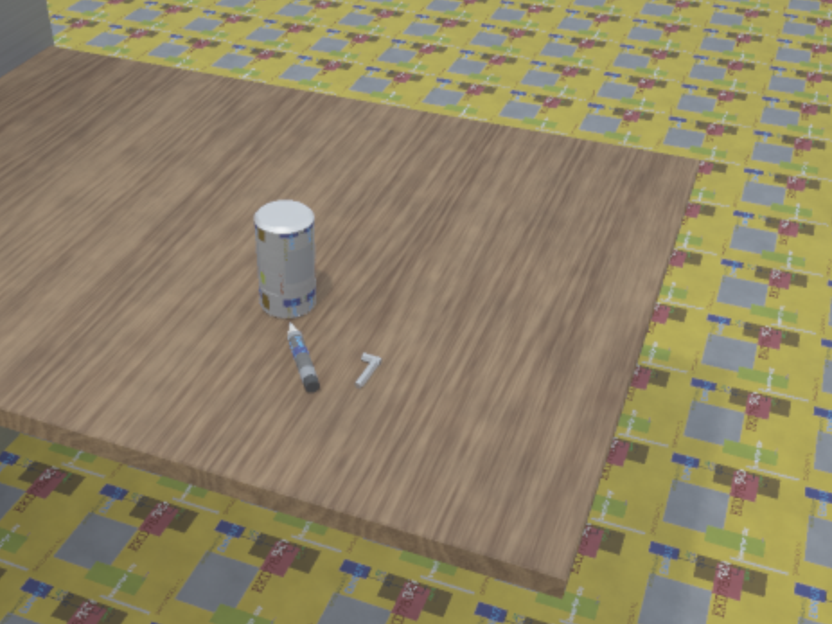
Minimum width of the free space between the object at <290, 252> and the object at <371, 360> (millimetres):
101 millimeters
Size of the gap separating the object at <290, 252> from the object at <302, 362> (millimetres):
16 millimeters
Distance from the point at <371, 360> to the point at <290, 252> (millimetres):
147 millimeters
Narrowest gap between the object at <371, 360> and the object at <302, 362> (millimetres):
37 millimeters
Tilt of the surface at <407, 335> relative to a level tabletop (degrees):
0 degrees
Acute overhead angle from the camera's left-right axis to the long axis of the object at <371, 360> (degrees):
67 degrees
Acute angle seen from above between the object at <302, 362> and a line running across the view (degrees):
73 degrees
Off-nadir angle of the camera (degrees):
54 degrees
